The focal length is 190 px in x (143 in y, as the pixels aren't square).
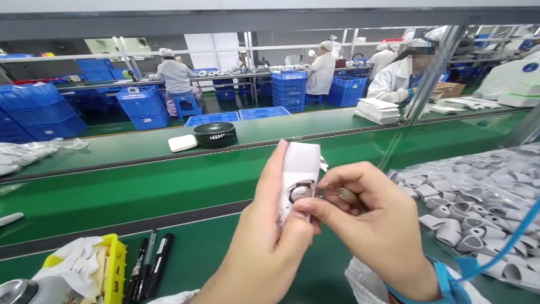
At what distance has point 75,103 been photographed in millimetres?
3602

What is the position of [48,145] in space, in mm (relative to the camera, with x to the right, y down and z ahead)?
(-938, -35, 795)

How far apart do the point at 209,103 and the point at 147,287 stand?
18.683ft

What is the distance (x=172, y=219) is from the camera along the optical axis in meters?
0.403

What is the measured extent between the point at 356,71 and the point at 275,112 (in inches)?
193.06

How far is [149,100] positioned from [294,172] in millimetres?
3344

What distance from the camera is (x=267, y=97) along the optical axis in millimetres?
3991

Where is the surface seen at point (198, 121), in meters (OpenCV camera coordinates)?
(-0.638, -0.362, 1.709)

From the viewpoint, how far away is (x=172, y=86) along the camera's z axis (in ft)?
10.120

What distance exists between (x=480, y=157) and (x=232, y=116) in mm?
1626

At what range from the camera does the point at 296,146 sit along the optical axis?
0.154m

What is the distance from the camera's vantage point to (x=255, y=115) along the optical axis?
1.826 m

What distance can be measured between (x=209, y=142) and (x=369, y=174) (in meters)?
0.696

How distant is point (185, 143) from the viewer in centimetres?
76.3

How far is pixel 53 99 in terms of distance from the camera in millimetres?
2569

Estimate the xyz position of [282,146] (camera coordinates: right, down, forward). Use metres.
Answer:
(0.010, -0.006, 0.154)

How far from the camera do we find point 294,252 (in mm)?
121

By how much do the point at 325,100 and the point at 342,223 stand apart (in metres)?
4.145

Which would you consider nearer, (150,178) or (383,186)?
(383,186)
